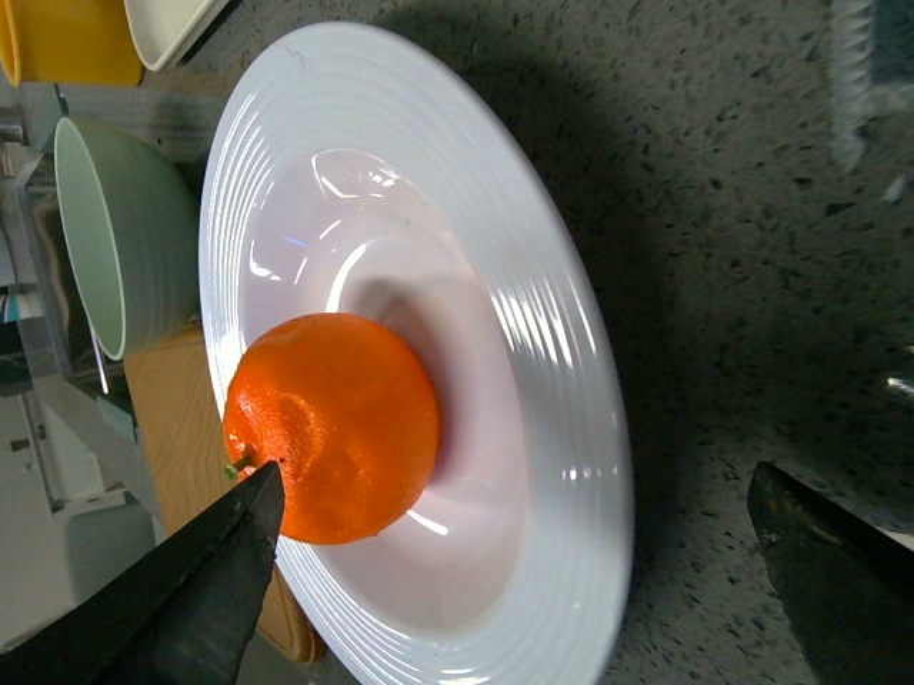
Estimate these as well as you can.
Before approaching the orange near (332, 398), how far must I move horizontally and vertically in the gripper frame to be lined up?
left: 43 mm, down: 22 mm

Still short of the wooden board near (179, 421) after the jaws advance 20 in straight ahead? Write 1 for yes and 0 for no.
0

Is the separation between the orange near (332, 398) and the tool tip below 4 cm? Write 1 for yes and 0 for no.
0

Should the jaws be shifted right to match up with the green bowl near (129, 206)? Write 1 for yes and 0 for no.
0

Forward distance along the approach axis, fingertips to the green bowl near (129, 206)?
196 mm

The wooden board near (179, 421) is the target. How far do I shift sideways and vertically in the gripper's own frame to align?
left: 217 mm, down: 188 mm

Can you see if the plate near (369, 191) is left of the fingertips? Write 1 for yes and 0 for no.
1

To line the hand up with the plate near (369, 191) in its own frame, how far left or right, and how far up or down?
left: 37 mm, up: 22 mm

